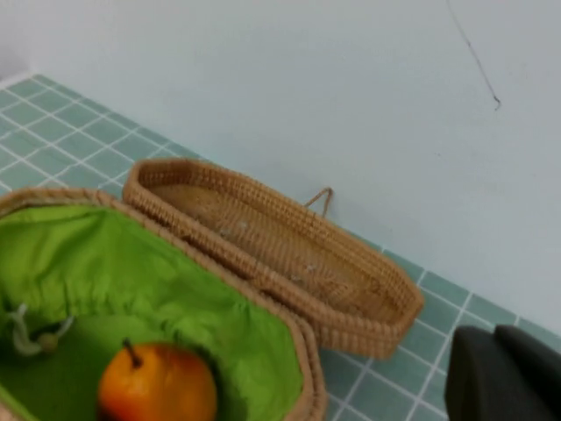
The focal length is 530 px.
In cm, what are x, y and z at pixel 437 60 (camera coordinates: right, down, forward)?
(12.2, -11.5, 39.3)

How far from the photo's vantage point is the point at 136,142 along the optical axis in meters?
0.57

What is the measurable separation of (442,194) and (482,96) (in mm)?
93

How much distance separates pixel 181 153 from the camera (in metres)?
0.57

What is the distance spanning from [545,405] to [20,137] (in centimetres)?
56.2

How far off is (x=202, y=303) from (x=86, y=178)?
22.6 cm

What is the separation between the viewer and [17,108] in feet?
1.90

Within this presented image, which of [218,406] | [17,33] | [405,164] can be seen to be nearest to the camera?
[218,406]

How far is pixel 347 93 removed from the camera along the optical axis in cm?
44.6

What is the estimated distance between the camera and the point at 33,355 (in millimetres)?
376

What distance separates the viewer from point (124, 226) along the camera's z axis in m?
0.36

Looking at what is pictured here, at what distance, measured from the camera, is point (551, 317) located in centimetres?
45.3

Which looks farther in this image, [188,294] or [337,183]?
[337,183]

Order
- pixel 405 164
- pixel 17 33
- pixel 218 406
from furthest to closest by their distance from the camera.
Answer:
pixel 17 33
pixel 405 164
pixel 218 406

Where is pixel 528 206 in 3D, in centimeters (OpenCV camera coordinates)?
(19.6, -0.8, 40.9)

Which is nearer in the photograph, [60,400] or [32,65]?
[60,400]

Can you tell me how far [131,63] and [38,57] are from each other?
0.533ft

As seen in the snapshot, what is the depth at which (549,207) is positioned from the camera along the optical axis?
39.9 centimetres

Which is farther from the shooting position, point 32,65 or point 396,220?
point 32,65

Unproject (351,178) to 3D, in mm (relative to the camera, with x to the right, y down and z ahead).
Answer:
(74, -36, 495)

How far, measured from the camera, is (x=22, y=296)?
37.5 centimetres

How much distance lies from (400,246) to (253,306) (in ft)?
0.73

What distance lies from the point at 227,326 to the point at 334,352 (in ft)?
0.35
